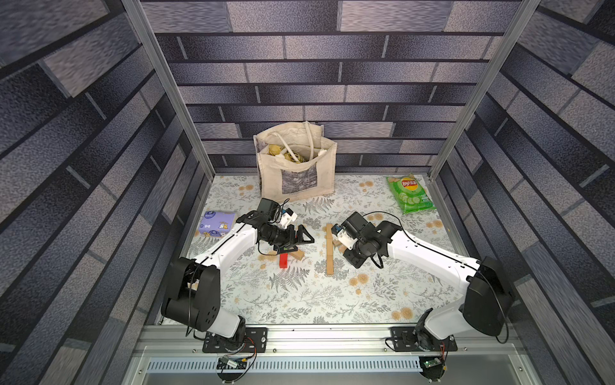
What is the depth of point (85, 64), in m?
0.566
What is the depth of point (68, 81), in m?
0.520
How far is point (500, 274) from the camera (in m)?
0.445
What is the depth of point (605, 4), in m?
0.528
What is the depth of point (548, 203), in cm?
65.6
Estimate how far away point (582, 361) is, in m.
0.582
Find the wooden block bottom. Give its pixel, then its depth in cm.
(329, 246), 96.5 cm
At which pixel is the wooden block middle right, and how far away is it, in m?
(330, 259), 0.936 m
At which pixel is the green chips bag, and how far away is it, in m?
(407, 191), 1.078 m
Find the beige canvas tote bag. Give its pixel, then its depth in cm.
(294, 158), 95.8 cm
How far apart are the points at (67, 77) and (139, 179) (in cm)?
31.5
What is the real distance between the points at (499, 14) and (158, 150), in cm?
123.2
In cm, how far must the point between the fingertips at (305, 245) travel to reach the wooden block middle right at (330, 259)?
16.2
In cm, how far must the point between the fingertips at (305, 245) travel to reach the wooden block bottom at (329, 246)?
16.7
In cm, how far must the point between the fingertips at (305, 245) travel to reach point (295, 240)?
9.9
